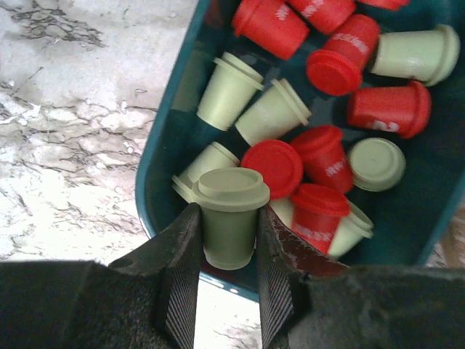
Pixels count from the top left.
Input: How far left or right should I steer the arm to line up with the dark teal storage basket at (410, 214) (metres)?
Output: 0.113 m right.
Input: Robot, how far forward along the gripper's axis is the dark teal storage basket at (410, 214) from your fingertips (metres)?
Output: 0.010 m.
